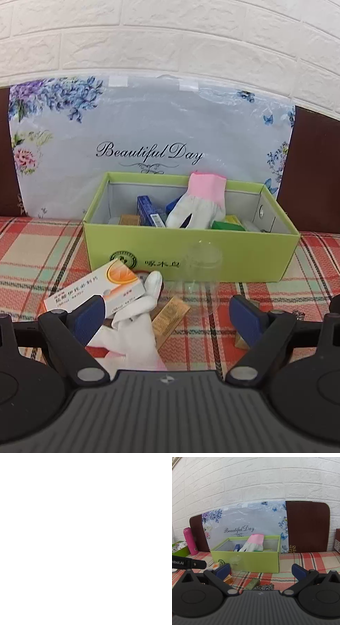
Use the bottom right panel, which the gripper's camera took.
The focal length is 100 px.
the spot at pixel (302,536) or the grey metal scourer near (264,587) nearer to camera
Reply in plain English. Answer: Between the spot at pixel (302,536) and the grey metal scourer near (264,587), the one that comes first in depth is the grey metal scourer near (264,587).
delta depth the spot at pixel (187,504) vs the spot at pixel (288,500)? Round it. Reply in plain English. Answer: The spot at pixel (187,504) is more remote from the camera than the spot at pixel (288,500) by 0.16 m.
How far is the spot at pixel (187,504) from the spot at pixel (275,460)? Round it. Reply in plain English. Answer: The spot at pixel (275,460) lies at a distance from the spot at pixel (187,504) of about 0.65 m.
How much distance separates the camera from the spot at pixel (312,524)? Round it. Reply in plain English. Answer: The depth of the spot at pixel (312,524) is 0.37 m.
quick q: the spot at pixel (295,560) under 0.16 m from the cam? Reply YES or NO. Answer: NO
